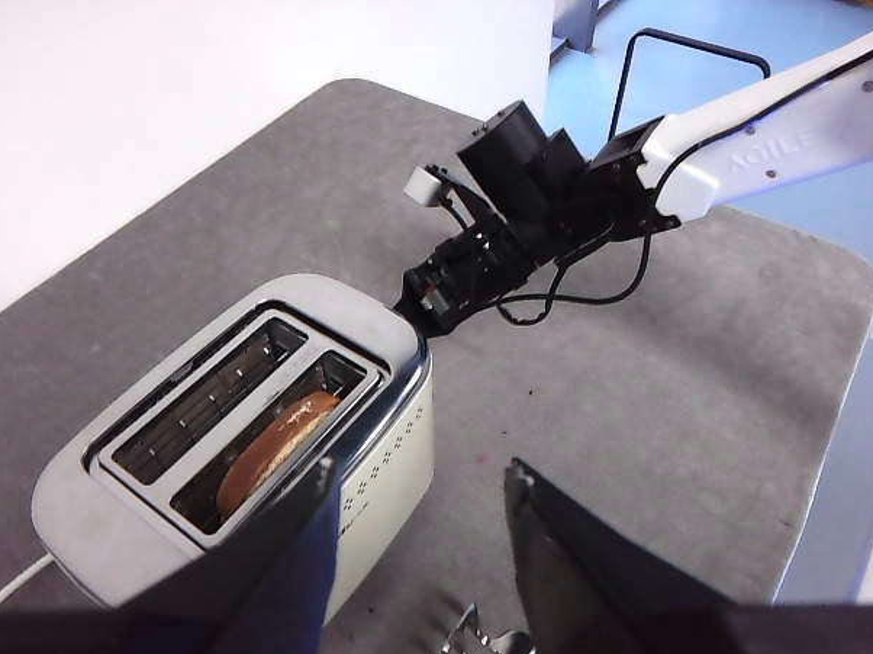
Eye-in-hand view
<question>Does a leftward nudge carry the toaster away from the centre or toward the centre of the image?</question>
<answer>away from the centre</answer>
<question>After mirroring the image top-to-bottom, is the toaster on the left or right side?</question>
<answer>left</answer>
